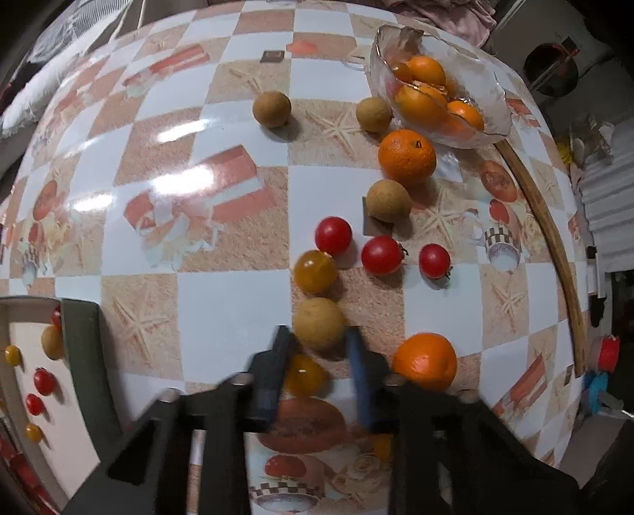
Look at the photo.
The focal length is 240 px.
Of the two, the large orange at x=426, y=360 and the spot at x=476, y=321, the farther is the spot at x=476, y=321.
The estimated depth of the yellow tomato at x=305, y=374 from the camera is 0.115 m.
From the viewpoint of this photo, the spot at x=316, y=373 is 0.117 m away.
